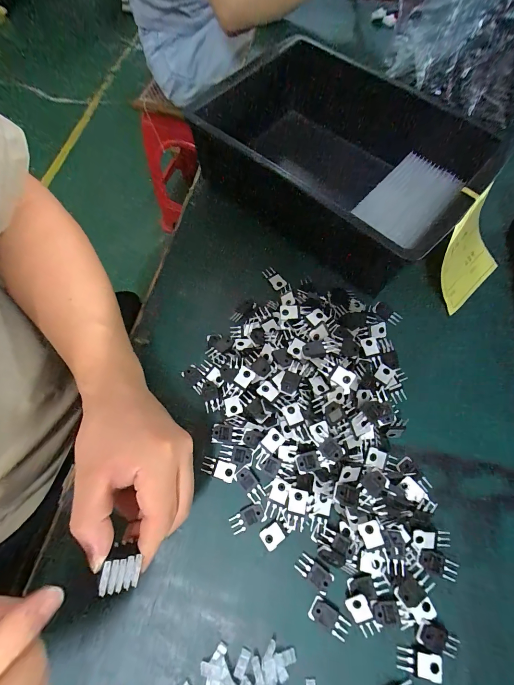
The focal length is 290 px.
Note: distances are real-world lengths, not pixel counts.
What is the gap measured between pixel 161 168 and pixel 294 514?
45.63 inches

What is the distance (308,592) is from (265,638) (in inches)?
1.79

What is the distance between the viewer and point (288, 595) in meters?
0.231

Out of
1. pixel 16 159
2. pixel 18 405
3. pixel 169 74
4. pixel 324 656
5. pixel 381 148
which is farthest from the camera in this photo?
pixel 169 74

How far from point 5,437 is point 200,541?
0.203m

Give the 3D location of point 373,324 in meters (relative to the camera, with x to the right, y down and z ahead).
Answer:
(0.122, -0.019, 0.304)

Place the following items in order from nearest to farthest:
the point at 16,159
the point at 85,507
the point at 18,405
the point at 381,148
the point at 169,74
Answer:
1. the point at 85,507
2. the point at 16,159
3. the point at 18,405
4. the point at 381,148
5. the point at 169,74

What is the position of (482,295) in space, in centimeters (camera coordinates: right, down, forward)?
(25.9, -5.4, 33.5)

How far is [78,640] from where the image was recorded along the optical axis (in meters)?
0.224

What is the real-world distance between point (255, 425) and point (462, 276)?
280mm

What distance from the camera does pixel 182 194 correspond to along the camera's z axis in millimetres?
1084

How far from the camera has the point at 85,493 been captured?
0.198 metres

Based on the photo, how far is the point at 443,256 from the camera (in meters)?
0.289

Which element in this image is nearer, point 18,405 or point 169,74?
point 18,405

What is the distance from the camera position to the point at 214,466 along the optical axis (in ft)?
0.865

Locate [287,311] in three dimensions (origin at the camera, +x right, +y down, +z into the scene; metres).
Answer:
(0.031, -0.030, 0.288)

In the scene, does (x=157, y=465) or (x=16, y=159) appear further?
(x=16, y=159)

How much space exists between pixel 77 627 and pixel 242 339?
0.265 meters

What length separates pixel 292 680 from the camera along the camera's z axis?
216mm

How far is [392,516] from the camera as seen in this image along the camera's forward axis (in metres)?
0.235

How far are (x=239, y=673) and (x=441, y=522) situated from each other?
19.4cm

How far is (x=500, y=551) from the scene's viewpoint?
242 mm

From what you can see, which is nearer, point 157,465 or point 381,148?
point 157,465
